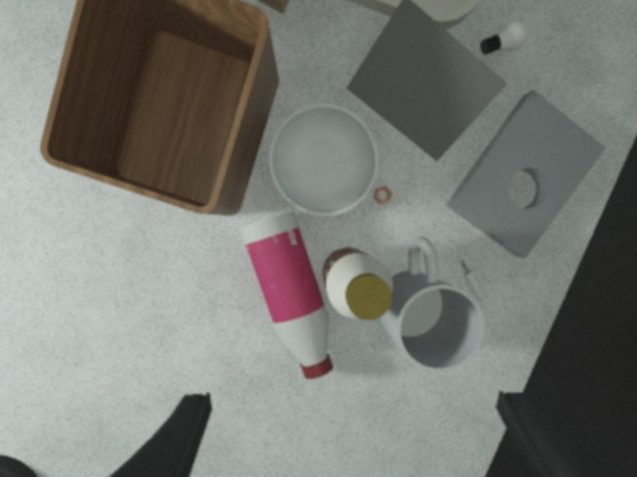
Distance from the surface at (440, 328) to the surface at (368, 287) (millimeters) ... 168
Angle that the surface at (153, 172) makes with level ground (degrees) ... 0
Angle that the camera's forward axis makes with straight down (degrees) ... 3
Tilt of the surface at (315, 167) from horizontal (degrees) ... 0
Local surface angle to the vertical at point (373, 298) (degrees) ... 90
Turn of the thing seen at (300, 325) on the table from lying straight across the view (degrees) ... 72
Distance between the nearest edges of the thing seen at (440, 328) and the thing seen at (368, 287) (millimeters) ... 13
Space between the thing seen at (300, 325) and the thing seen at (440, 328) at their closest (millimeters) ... 49
